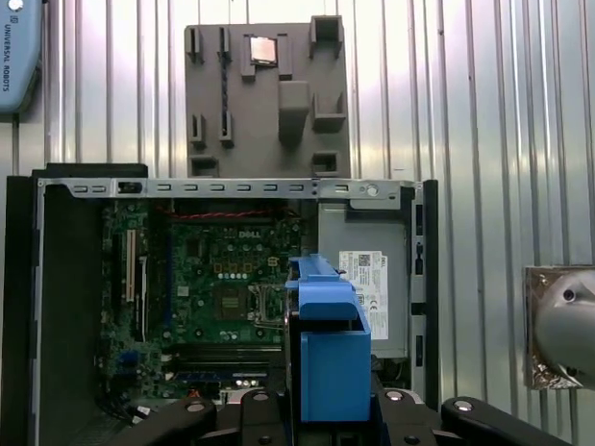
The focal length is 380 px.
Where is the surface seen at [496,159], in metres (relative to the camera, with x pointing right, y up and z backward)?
(0.267, 0.086, -0.510)

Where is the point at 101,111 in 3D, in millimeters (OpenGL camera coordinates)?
(-255, 145, -491)

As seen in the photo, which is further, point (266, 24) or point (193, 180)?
point (266, 24)

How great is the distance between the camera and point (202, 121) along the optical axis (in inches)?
18.67

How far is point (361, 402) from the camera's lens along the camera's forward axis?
114 millimetres

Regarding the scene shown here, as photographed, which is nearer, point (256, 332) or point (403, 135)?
point (256, 332)

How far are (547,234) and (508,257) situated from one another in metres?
0.06

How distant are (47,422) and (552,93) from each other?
691 mm

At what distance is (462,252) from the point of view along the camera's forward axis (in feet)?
1.65

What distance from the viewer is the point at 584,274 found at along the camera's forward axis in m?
0.48

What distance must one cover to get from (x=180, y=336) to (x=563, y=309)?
47.1cm

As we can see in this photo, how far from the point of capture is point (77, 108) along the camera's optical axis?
49.0 centimetres

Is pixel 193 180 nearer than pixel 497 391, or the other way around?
pixel 193 180

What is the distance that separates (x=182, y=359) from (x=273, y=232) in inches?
7.41

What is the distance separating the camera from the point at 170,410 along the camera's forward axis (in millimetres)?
105

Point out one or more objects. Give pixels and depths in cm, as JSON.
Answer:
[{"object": "blue bracket", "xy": [328, 359], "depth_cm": 11.4}]

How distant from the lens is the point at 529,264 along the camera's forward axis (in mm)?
506

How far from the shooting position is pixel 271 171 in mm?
489
